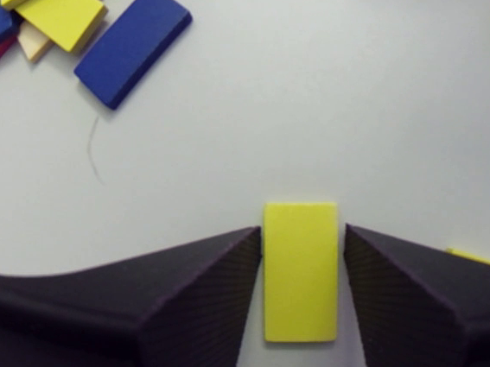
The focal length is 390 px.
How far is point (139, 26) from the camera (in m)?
0.122
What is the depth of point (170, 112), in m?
0.122
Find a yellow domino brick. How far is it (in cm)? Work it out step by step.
Location: (299, 223)
Edge pixels: (264, 272), (337, 272)
Size in pixels = 337 - 264 = 73 px
Real size ≈ 2.4 cm
Depth = focal length × real size / size in pixels = 390 × 2.4 / 73 = 12.8 cm
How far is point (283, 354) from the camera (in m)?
0.109
